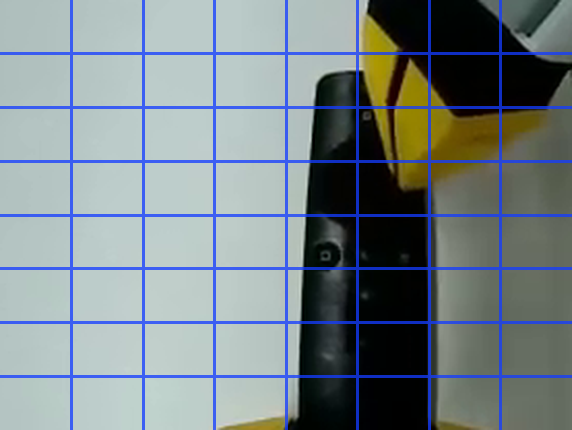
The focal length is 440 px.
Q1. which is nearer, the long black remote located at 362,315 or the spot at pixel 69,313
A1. long black remote located at 362,315

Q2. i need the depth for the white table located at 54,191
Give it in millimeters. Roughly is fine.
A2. 161

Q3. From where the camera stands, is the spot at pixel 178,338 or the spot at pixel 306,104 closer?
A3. spot at pixel 178,338

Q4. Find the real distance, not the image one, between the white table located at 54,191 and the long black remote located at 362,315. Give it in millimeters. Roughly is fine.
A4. 129

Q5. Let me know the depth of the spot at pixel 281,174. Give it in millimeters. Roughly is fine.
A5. 153

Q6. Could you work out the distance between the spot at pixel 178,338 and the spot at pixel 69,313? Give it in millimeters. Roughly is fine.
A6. 46

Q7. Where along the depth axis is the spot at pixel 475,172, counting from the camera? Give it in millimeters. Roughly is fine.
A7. 145

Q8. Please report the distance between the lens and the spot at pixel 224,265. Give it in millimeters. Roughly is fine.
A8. 145

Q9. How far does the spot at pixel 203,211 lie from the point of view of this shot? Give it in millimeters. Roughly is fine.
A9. 152

